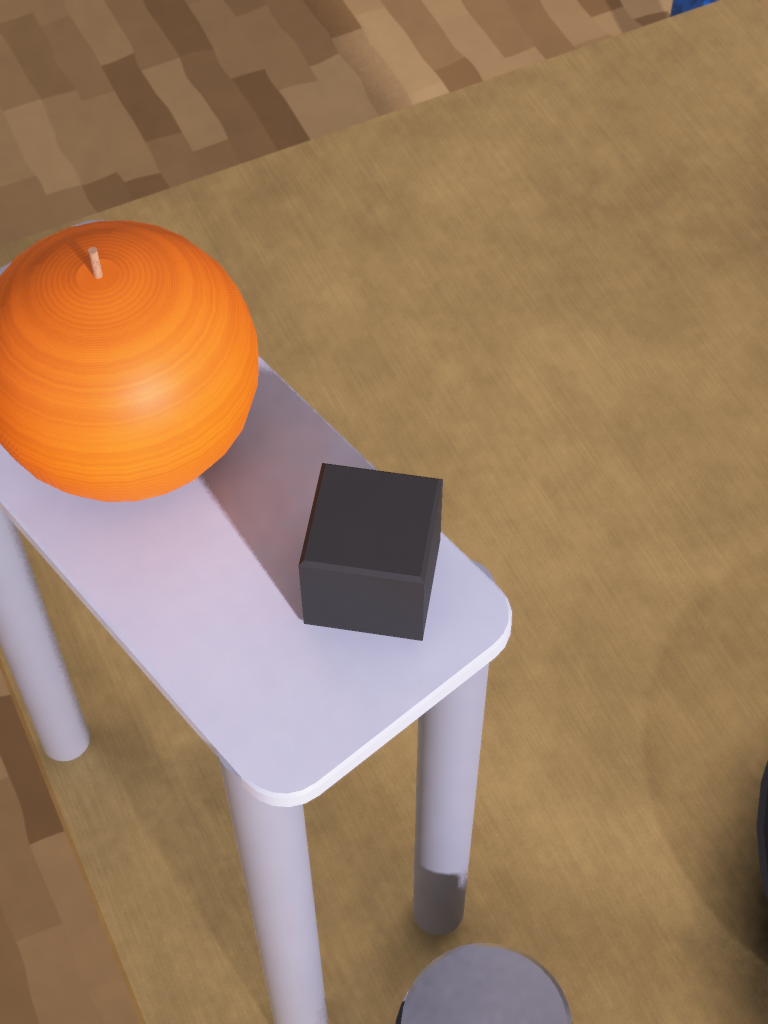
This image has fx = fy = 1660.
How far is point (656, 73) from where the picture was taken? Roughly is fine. 1014mm
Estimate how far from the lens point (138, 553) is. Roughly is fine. 502mm
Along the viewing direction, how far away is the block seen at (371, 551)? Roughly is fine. 460mm
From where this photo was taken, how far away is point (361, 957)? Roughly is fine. 715mm
